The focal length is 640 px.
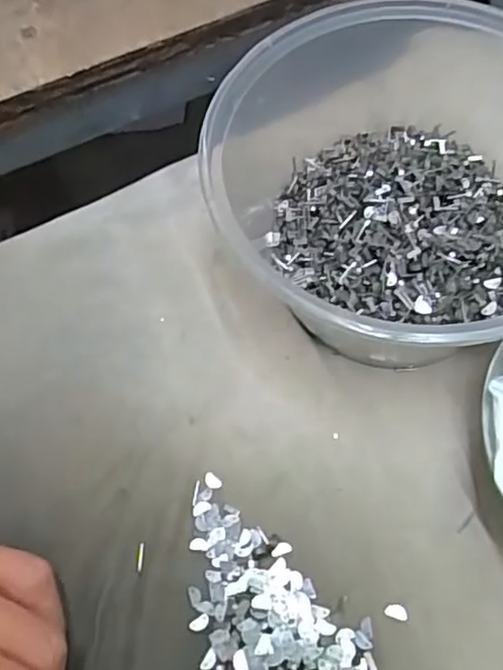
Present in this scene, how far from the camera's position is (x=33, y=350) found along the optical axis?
10.36 inches

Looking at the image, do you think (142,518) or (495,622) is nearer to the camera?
(495,622)

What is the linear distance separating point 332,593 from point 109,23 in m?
0.269

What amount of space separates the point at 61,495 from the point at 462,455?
14.9 cm

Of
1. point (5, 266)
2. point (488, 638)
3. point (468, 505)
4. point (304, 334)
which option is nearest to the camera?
point (488, 638)

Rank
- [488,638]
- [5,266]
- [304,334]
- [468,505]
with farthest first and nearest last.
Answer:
[5,266]
[304,334]
[468,505]
[488,638]

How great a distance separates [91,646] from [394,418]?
0.131 meters

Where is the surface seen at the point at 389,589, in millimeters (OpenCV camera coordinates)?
(47, 86, 217)

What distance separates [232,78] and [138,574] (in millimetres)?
178

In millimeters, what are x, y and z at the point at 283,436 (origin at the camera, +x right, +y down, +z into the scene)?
(12, 38, 242)

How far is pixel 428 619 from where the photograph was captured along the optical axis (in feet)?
0.694

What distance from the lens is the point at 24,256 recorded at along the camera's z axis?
286mm

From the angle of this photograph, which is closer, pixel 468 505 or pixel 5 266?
pixel 468 505

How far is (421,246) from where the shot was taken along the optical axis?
243mm

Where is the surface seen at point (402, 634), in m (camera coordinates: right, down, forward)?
(0.049, 0.097, 0.210)

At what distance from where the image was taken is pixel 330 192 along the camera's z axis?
0.260 meters

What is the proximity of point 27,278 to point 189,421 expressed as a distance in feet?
0.320

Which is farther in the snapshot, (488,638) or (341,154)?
(341,154)

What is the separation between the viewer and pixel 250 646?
21.3 cm

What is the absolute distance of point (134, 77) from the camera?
30.8 cm

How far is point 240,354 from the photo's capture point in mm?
256

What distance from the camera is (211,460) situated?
24.1 cm

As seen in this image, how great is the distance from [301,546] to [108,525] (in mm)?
69
